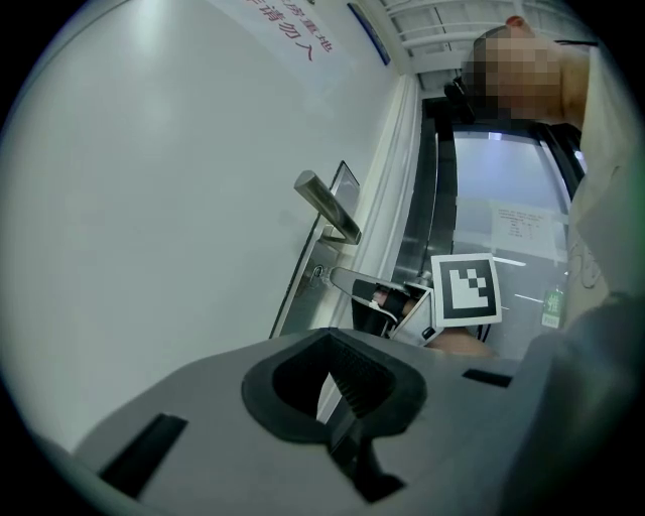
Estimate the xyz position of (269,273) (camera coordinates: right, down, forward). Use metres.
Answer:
(-0.072, 0.022, 0.192)

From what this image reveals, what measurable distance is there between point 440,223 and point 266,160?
2.330 feet

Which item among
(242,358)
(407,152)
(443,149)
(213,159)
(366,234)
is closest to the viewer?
(242,358)

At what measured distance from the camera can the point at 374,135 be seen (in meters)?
0.311

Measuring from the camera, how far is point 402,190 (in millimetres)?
363

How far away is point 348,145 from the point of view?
0.250 metres

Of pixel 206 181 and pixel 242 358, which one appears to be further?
pixel 206 181

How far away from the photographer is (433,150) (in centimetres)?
59.9

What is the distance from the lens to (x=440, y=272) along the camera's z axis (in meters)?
0.116

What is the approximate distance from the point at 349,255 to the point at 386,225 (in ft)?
0.424

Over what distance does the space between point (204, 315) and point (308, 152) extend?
0.250 m

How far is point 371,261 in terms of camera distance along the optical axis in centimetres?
31.1

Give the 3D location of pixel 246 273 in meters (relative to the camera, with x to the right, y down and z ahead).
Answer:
(-0.092, 0.020, 0.168)

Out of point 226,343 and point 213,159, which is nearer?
point 213,159

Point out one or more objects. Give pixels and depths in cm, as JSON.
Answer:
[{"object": "plate", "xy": [312, 293], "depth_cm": 24.6}]

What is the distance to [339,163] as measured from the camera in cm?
24.4

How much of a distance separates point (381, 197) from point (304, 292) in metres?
0.259

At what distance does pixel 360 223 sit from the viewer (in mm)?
293
